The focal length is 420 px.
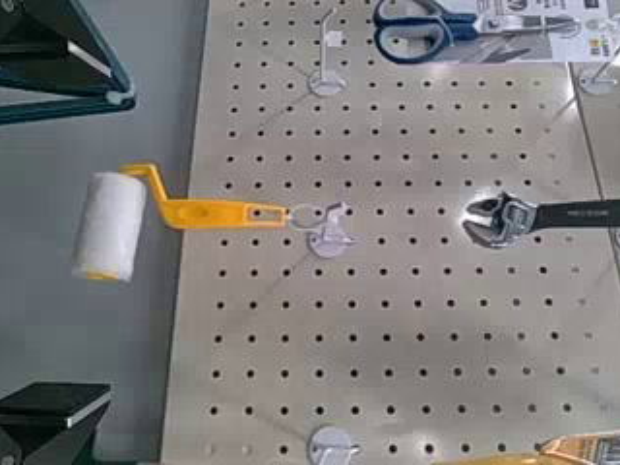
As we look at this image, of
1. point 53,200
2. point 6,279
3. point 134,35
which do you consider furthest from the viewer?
point 134,35

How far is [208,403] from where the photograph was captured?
0.344m

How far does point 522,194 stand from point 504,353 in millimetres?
152

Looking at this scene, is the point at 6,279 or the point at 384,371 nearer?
the point at 384,371

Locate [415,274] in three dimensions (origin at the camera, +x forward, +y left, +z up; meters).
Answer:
(0.376, -0.095, -0.038)

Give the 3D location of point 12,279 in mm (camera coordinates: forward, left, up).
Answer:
(415, 295, -47)

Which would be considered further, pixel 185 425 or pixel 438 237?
pixel 438 237

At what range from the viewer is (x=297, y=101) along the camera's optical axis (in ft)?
1.441

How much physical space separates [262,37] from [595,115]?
0.363m

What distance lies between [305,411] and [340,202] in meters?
0.188

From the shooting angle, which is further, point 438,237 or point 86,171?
point 86,171

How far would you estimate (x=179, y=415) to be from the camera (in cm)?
34.2

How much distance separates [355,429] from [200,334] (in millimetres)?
152

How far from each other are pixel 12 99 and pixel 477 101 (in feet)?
1.724

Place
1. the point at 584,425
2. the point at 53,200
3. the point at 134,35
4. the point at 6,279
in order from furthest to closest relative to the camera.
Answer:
the point at 134,35, the point at 53,200, the point at 6,279, the point at 584,425

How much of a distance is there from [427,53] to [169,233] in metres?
0.294

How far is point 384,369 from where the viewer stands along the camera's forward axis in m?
0.350

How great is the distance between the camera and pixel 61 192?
0.445 metres

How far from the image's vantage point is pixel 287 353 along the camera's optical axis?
1.167 ft

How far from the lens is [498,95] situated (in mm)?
436

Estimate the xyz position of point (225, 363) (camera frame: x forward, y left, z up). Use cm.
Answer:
(35.5, 7.1, -11.1)

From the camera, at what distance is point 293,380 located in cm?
34.9

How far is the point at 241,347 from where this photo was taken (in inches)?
14.11
